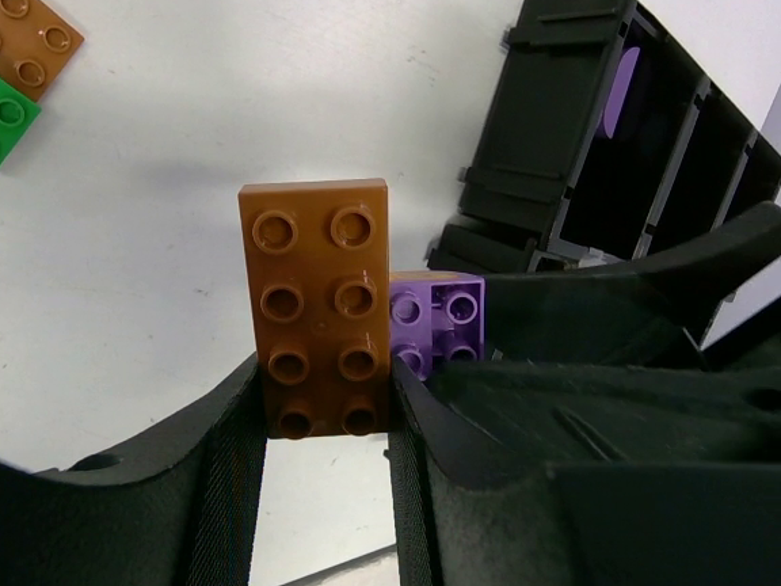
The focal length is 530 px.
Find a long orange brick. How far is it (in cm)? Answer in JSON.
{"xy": [315, 277], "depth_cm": 12.4}
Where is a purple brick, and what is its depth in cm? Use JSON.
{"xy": [437, 318], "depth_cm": 15.9}
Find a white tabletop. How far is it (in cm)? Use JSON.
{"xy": [162, 216], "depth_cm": 25.1}
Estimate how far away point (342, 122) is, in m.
0.290
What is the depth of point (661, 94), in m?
0.364
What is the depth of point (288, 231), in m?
0.120
